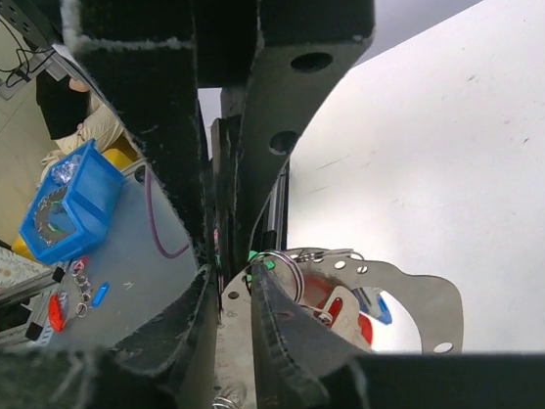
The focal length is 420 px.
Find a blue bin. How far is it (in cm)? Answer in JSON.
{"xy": [68, 211], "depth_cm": 81.1}
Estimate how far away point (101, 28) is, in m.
0.068
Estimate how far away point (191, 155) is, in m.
0.110
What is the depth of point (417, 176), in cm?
46.9
